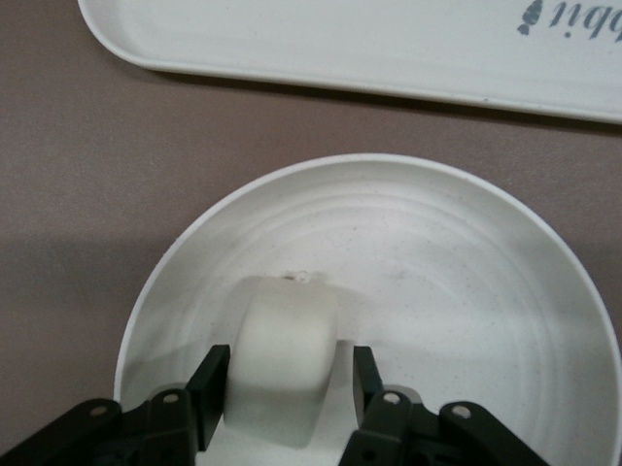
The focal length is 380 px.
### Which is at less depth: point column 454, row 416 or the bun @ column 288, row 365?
point column 454, row 416

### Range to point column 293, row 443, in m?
0.138

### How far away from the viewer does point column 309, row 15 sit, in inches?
6.2

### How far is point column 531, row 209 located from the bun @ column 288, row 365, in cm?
12.4

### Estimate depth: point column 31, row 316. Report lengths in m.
0.169

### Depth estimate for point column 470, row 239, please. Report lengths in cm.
15.5

